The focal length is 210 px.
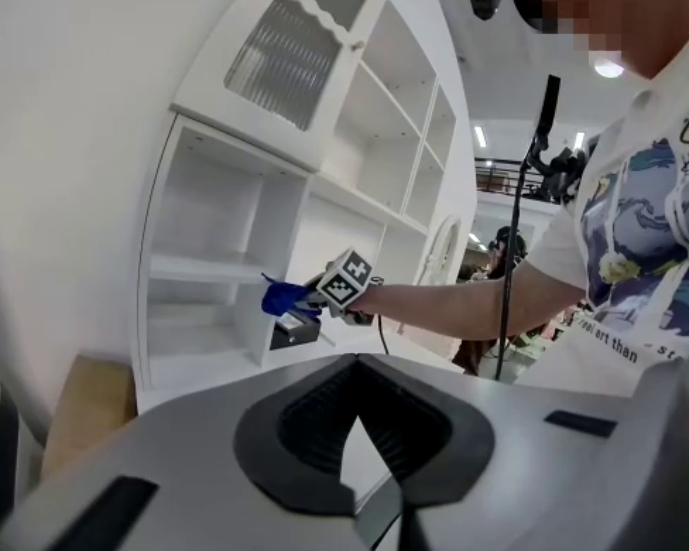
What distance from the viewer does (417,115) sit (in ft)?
2.084

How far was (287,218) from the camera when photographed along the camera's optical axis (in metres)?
0.461

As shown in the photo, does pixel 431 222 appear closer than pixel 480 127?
Yes

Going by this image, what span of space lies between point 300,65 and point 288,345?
28.51 inches

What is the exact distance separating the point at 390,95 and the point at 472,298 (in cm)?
56.8

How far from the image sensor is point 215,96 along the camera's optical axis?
8.94 inches

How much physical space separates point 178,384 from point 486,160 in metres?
4.931

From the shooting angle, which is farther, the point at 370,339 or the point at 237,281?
the point at 370,339

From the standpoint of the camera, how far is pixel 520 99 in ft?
7.473

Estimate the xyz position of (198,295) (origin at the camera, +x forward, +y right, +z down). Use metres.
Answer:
(0.577, -0.435, 0.069)

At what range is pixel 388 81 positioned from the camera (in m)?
0.671

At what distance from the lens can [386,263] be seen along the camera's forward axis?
1060mm

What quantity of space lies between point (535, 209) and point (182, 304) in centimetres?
447.9

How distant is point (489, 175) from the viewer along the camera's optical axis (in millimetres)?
3293

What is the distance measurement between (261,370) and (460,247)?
2.167m

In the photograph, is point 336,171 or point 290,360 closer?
point 290,360

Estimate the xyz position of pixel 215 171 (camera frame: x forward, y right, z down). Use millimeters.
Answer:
(470, -339, -260)

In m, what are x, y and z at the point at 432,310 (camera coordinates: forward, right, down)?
(0.344, 0.148, 0.061)

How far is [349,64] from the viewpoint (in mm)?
338

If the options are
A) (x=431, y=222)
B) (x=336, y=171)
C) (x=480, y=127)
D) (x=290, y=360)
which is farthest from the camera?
(x=480, y=127)

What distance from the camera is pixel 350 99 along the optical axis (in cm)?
52.0

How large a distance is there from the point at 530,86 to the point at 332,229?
4.662 metres

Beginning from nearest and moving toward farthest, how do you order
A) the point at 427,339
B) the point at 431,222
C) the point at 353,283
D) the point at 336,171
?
1. the point at 353,283
2. the point at 336,171
3. the point at 431,222
4. the point at 427,339
